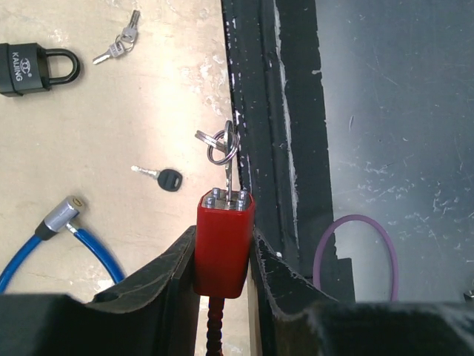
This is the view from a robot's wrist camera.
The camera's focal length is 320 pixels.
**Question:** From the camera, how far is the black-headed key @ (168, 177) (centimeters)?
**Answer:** 39cm

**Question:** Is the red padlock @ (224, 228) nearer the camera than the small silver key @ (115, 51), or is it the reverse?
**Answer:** the red padlock

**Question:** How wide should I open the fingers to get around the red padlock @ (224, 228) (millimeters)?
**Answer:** 18mm

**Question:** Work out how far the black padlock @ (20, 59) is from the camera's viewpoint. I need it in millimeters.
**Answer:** 353mm

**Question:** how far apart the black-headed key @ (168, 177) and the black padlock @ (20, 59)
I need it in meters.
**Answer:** 0.21m

